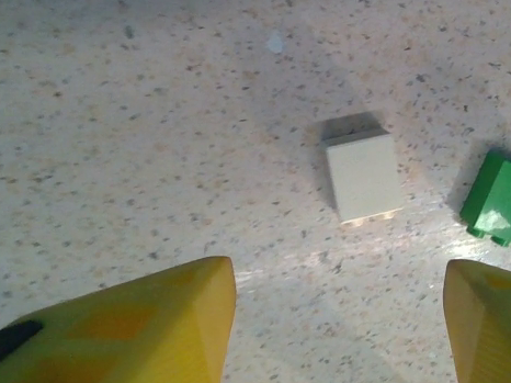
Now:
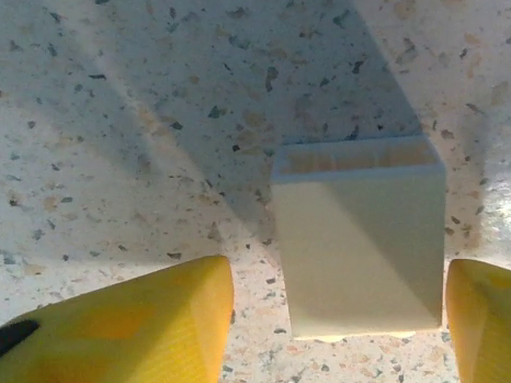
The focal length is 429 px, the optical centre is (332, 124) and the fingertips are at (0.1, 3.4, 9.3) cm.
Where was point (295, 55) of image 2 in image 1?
[325, 100]
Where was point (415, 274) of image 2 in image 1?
[387, 183]
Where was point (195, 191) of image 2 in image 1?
[285, 168]
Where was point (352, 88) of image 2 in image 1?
[349, 111]
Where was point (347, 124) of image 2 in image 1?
[348, 127]
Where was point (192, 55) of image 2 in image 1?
[283, 106]
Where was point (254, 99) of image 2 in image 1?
[309, 121]
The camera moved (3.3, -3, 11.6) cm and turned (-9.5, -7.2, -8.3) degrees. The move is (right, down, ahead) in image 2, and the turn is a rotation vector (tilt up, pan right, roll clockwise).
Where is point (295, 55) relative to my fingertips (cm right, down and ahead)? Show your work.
Same point in image 1: (325, 100)
Lens distortion: small
With the camera's turn undone = (325, 100) rotated by (9.5, 7.2, 8.3) degrees = (388, 30)
Shift in x = 388 - 295 = 93 px
Pixels from centre = 388 - 332 = 56 px
Depth = (focal length · move right - pixels from centre · move ahead) / shift = (429 · 3.3 - 56 · 11.6) / 93 = (1415.7 - 649.6) / 93 = 766.1 / 93 = 8.2 cm
Right of the camera = (x - centre x) · depth / focal length = (295 - 332) · 8.2 / 429 = -0.7 cm
Down from the camera = (y - centre y) · depth / focal length = (55 - 124) · 8.2 / 429 = -1.3 cm
Offset = (right, down, depth) - fingertips = (-0.7, -1.3, 8.2) - (0.1, 3.4, 9.3) = (-0.8, -4.7, -1.1) cm
Between the fingers? no
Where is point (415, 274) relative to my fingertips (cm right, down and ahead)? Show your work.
Same point in image 1: (387, 183)
Lens distortion: small
With the camera's turn undone = (387, 183) rotated by (9.5, 7.2, 8.3) degrees = (438, 124)
Shift in y = 124 - 274 = -150 px
Pixels from centre = 124 - 124 = 0 px
Depth = (focal length · move down - pixels from centre · move ahead) / shift = (429 · (-3) - 0 · 11.6) / (-150) = (-1287 - 0) / (-150) = -1287 / (-150) = 8.6 cm
Right of the camera = (x - centre x) · depth / focal length = (415 - 332) · 8.6 / 429 = 1.7 cm
Down from the camera = (y - centre y) · depth / focal length = (274 - 124) · 8.6 / 429 = 3.0 cm
Offset = (right, down, depth) - fingertips = (1.7, 3.0, 8.6) - (0.1, 3.4, 9.3) = (1.6, -0.4, -0.7) cm
Between the fingers? yes
